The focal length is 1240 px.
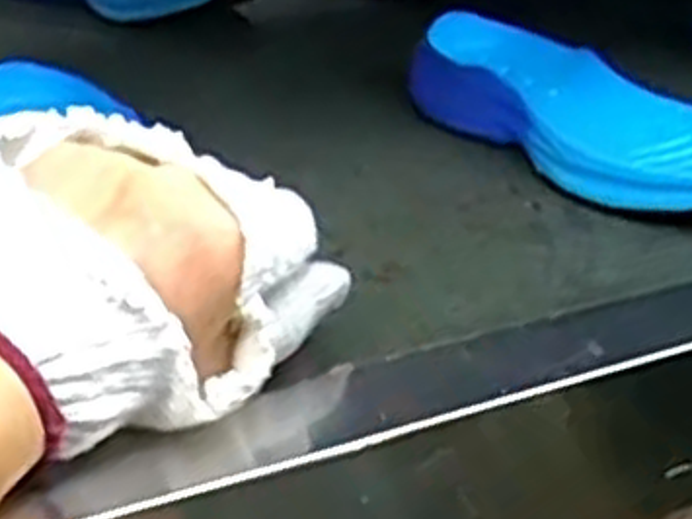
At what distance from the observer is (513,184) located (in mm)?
586

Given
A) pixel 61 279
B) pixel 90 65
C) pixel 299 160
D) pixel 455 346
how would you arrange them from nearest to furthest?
pixel 61 279, pixel 455 346, pixel 299 160, pixel 90 65

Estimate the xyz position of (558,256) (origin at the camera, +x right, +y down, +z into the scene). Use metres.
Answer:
(0.087, -0.001, 0.515)

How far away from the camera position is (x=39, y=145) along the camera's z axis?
0.382 metres

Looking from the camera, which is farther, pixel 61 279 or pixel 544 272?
pixel 544 272

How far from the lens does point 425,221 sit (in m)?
0.547

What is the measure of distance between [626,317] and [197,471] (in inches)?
6.53

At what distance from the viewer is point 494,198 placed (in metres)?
0.573

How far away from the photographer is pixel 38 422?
0.331 meters

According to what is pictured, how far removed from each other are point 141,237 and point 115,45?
506 mm

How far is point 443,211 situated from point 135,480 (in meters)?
0.235

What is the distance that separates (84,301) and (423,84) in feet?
1.160

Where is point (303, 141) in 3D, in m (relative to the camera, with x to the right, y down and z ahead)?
(-0.022, -0.061, 0.641)

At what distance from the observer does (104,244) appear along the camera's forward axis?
35.2cm

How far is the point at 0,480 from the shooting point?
0.318m

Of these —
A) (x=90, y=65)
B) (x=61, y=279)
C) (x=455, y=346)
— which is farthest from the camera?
(x=90, y=65)

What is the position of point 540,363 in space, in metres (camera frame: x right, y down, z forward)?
(0.065, 0.035, 0.421)

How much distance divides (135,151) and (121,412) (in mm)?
87

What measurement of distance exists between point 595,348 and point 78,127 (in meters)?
0.189

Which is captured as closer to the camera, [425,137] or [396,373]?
[396,373]

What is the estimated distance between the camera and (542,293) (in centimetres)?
48.6

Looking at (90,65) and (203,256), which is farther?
(90,65)

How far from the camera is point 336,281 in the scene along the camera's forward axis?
1.377ft
